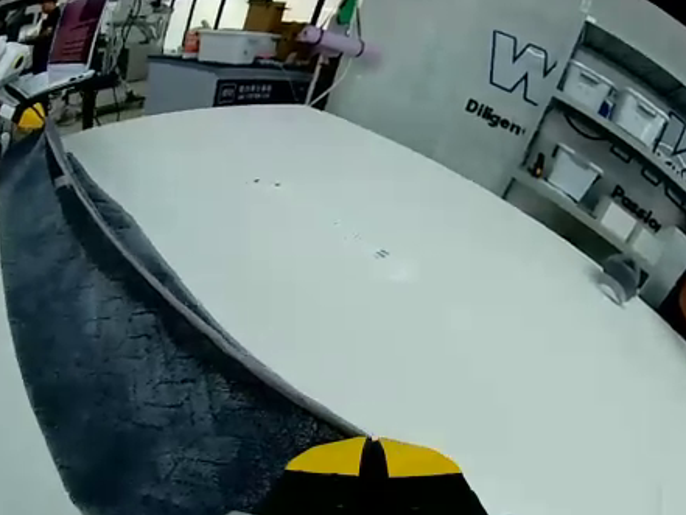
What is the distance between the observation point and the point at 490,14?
177.9 cm

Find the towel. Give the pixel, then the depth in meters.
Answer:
(139, 380), 0.176 meters

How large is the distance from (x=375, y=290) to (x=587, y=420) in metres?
0.293

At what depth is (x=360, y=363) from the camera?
266 millimetres

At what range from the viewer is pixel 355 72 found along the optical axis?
240.9 cm

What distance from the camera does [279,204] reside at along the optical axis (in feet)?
1.473

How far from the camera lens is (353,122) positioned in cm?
260.9

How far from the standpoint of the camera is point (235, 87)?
2.004 metres

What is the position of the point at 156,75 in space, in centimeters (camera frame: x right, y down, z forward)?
(-158.7, -154.1, 211.4)

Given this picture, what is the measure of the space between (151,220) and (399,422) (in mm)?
346

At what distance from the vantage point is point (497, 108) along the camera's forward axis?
2068mm

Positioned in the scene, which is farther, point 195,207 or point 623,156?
point 623,156

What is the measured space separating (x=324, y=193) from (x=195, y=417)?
40.5cm

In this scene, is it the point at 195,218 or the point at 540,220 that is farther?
the point at 540,220

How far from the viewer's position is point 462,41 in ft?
6.497

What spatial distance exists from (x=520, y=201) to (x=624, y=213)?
0.831 metres

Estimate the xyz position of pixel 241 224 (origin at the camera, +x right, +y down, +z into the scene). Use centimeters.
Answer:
(-12.4, -4.1, 38.7)

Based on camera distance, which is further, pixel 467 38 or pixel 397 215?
pixel 467 38
